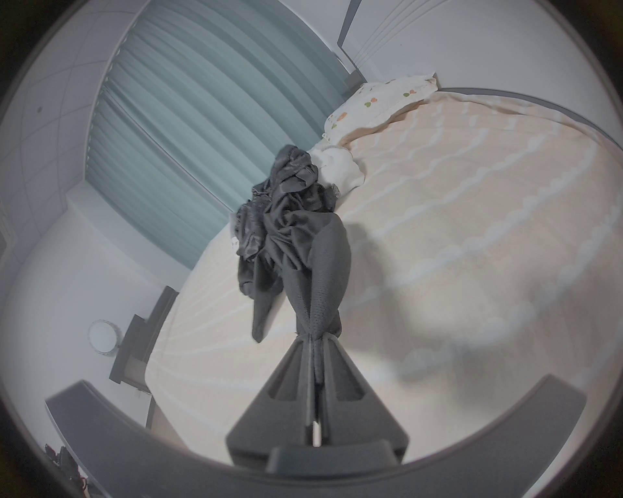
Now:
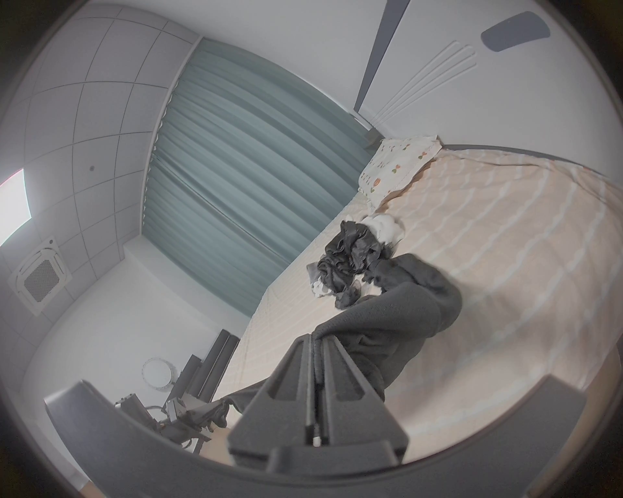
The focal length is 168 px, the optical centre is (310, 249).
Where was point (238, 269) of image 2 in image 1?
[182, 219]
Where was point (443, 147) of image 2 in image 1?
[440, 89]
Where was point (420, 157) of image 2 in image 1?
[405, 94]
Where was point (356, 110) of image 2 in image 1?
[340, 44]
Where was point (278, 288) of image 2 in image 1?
[217, 243]
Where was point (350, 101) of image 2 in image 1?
[334, 33]
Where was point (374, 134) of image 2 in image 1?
[355, 78]
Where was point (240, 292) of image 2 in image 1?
[186, 245]
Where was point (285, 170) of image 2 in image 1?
[242, 106]
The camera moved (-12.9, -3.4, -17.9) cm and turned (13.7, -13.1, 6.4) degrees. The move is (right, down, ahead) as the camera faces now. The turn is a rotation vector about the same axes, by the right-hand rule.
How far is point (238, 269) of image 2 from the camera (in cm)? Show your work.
Same point in image 1: (182, 219)
Lens distortion: too large to triangulate
Depth by eye ≈ 237.2 cm
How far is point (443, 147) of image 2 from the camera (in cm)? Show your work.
Same point in image 1: (440, 89)
Lens distortion: too large to triangulate
Depth by eye ≈ 49.9 cm
